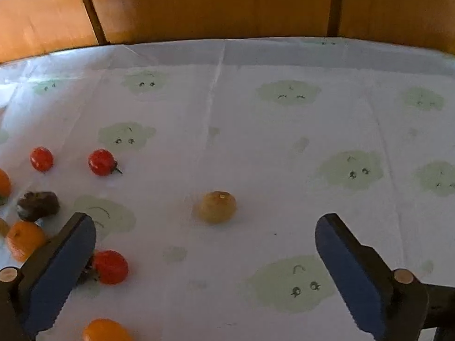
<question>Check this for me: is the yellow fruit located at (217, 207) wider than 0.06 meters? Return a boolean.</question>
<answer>false</answer>
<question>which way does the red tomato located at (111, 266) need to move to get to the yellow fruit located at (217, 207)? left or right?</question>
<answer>right</answer>
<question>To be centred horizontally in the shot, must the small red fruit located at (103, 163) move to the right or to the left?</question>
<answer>right</answer>
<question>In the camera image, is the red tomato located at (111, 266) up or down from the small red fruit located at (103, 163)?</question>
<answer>down</answer>
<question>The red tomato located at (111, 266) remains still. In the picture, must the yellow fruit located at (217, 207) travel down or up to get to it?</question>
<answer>down</answer>
